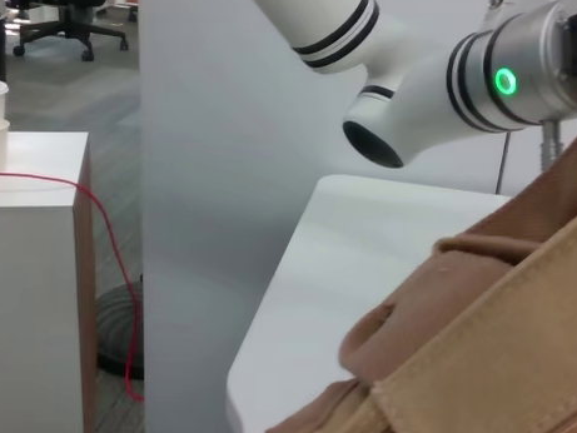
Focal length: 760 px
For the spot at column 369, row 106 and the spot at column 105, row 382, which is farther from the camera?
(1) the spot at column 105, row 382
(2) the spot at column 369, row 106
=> 1
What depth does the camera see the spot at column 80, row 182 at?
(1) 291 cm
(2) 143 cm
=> 2
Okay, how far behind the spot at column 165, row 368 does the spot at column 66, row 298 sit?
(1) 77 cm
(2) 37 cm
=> 2
